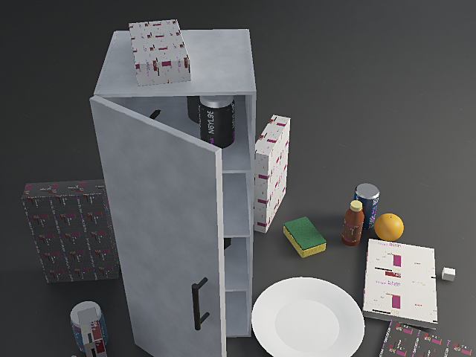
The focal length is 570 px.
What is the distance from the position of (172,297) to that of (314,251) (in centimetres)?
55.3

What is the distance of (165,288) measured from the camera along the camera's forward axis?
1.086 m

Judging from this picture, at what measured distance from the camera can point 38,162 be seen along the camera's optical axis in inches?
73.40

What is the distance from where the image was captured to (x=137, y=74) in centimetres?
92.8

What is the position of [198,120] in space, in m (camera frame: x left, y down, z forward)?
(0.079, -0.115, 1.135)

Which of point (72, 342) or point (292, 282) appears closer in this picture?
point (72, 342)

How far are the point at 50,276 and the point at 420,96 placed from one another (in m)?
1.505

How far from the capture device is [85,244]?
138.6 cm

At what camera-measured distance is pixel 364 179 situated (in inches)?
70.53

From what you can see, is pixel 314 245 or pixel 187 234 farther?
pixel 314 245

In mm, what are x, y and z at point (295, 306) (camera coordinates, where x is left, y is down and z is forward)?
(-141, 311, 1395)

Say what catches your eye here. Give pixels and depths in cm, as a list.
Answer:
- bottle (352, 224): 151.3 cm
- plate (307, 320): 136.2 cm

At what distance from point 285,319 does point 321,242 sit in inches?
10.04

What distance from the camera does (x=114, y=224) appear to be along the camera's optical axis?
3.534 feet

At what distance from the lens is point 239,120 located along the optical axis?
1.156 metres

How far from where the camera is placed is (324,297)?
1.409 metres

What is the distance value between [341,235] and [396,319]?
0.308m

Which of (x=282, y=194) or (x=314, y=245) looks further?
(x=282, y=194)
